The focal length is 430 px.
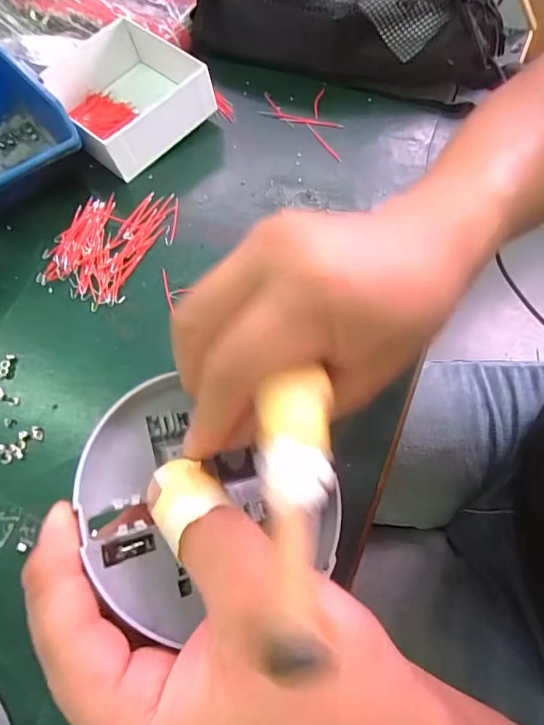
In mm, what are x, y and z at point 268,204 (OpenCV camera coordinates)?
(-2, -134, 364)

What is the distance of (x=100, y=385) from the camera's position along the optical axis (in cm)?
29.2

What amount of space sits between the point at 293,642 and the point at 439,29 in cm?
48.2

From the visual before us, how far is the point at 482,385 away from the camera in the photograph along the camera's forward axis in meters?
0.407

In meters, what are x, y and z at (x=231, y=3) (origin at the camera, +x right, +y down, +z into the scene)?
(-0.036, -0.335, 0.400)

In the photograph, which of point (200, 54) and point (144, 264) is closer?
point (144, 264)

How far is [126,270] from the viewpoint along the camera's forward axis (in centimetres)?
33.4

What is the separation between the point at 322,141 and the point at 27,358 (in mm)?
302

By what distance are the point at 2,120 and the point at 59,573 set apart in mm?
427

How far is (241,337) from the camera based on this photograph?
142 millimetres

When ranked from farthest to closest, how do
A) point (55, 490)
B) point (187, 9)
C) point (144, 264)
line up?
point (187, 9) > point (144, 264) > point (55, 490)

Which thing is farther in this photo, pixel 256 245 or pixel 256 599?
pixel 256 245

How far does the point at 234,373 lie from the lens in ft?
0.464

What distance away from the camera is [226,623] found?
0.417ft

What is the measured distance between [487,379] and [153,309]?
316 mm

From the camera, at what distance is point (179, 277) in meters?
0.333

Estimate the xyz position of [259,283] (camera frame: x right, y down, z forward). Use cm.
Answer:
(-0.4, -2.6, 14.2)

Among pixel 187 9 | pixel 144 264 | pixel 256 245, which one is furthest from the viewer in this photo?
pixel 187 9

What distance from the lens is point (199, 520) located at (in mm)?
141

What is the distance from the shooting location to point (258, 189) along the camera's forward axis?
0.371 m

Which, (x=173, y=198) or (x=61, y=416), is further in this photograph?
(x=173, y=198)

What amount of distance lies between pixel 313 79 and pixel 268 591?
1.498 feet

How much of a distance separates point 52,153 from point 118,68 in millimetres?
147
